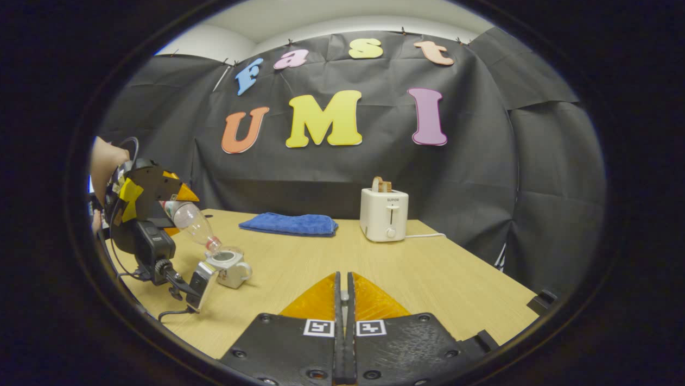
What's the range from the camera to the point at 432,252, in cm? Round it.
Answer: 41cm
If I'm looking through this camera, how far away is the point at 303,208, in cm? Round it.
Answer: 77cm
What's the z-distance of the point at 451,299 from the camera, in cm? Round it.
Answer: 20cm
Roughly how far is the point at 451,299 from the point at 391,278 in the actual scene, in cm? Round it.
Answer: 14cm
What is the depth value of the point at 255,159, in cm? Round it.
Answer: 80cm
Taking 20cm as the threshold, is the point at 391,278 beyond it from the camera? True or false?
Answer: True
